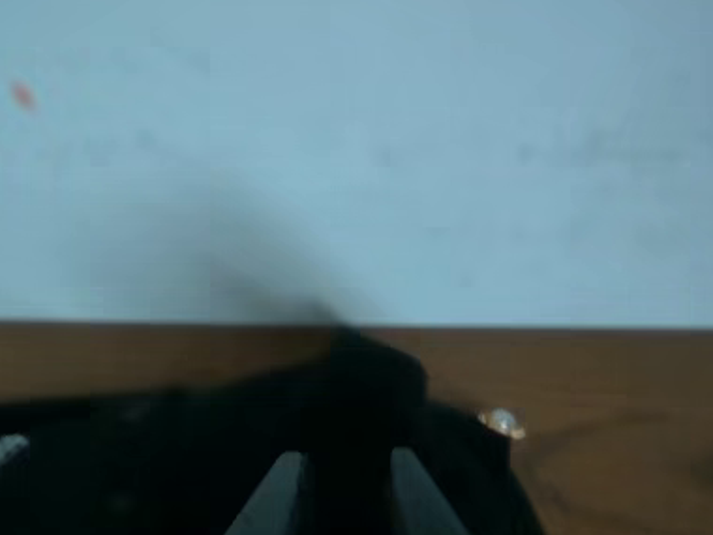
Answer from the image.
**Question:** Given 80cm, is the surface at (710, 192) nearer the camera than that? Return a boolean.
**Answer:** True

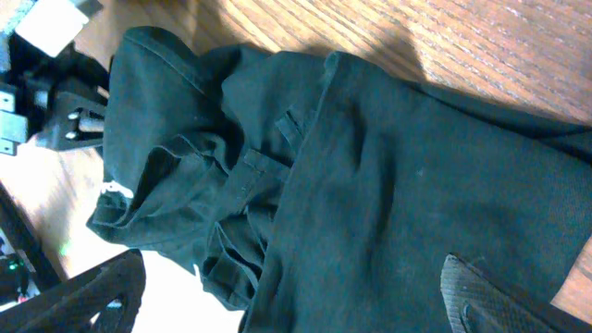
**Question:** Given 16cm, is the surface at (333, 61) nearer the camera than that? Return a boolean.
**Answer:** False

